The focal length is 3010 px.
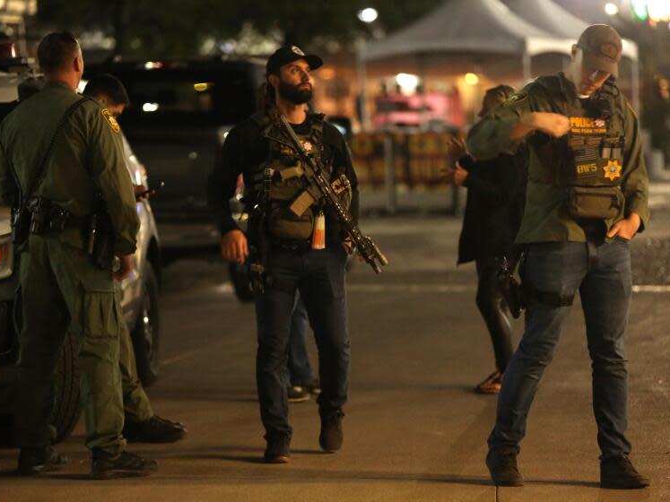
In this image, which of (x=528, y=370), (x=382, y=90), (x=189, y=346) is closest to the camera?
(x=528, y=370)

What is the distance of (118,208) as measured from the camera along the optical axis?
12701 mm

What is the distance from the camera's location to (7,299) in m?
13.8

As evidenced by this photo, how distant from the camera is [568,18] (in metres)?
57.9

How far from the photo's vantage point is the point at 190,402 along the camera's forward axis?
17.0 meters

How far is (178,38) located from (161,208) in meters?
46.7

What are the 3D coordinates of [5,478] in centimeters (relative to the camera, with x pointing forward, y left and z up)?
(1346, 147, -102)

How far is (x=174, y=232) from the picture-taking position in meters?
24.6

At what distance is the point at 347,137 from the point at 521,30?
1138 inches

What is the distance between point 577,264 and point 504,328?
4773 mm

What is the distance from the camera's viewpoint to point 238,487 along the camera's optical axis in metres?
12.9

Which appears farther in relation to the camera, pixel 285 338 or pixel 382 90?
pixel 382 90

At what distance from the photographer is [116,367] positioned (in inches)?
518

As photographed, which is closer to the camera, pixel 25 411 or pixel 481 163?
pixel 25 411

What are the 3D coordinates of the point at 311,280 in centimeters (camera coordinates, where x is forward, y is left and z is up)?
(1373, 11, -13)

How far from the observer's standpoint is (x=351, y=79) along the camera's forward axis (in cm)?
7575

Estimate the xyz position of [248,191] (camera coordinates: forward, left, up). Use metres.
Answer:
(13.76, 0.39, 0.27)

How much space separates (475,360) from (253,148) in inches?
231

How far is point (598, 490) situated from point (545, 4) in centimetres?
4590

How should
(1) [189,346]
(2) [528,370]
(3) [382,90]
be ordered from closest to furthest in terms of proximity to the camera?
(2) [528,370] → (1) [189,346] → (3) [382,90]

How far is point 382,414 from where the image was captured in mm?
15954

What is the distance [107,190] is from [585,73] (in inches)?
81.4

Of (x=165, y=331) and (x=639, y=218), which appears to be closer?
(x=639, y=218)
